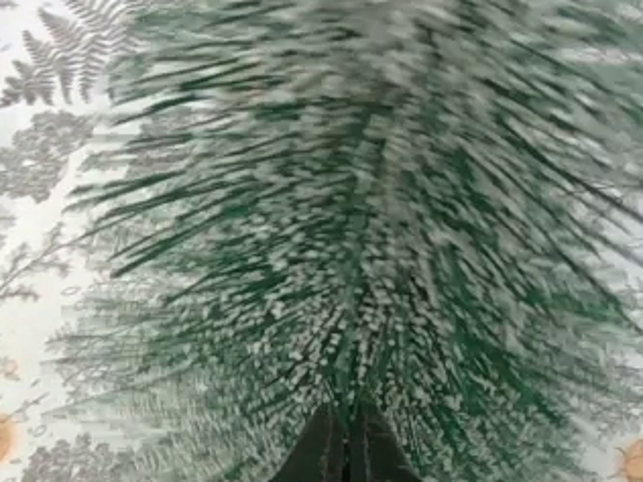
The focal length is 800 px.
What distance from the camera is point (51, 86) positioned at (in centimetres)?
51.8

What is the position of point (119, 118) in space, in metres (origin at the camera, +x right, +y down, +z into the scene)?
(-0.121, -0.072, 0.494)

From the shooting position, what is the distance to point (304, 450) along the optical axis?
4.52 inches

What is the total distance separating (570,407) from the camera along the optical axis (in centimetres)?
37.0

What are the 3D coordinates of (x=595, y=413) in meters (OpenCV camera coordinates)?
(0.129, 0.082, 0.365)

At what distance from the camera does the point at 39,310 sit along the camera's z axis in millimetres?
471

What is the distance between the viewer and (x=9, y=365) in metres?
0.465

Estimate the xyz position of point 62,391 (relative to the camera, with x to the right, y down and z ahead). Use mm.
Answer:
(-147, 86, 450)

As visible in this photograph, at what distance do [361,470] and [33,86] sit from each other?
47.3 cm

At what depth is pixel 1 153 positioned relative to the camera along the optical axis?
20.24 inches

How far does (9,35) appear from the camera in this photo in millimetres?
541

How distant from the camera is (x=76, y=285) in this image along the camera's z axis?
46.8 centimetres

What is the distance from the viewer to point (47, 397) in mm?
451
